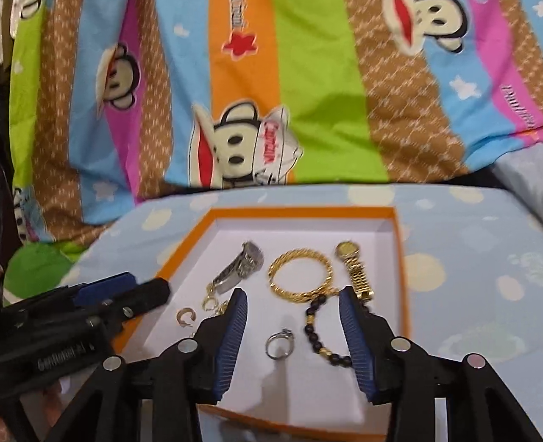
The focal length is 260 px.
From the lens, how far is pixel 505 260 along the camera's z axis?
0.175 metres

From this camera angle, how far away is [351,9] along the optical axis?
378 mm

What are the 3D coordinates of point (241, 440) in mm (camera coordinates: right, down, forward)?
(-22, 131, 117)

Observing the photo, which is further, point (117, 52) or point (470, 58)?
point (117, 52)

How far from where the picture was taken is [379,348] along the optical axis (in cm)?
7.2

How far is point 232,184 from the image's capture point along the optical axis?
0.462 metres

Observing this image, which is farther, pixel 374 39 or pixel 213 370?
pixel 374 39

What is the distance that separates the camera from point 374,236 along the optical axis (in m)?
0.245

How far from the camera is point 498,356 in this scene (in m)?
0.111

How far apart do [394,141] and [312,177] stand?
5.73 inches

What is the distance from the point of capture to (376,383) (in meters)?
0.060

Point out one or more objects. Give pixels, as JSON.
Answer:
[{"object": "silver ring", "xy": [278, 344]}, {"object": "orange tray", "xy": [399, 286]}]

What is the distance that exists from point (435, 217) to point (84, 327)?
1.044 ft

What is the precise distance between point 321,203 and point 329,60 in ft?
0.925

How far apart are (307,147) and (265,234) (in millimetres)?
218

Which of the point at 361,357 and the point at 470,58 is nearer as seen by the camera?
the point at 361,357

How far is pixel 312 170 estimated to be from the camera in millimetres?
423

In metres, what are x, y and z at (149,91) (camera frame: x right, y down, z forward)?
(-0.300, -0.313, 0.536)
